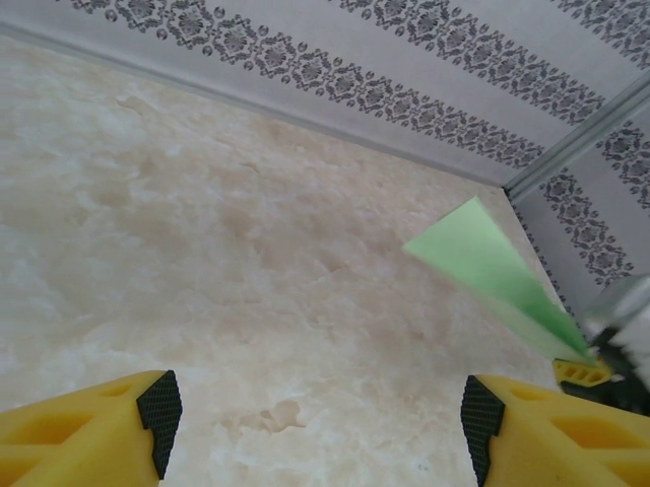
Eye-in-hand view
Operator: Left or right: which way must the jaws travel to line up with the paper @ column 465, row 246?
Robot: Right.
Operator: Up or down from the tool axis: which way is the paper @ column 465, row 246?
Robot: Down.
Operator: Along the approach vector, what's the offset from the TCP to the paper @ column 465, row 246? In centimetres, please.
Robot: 21.1 cm.
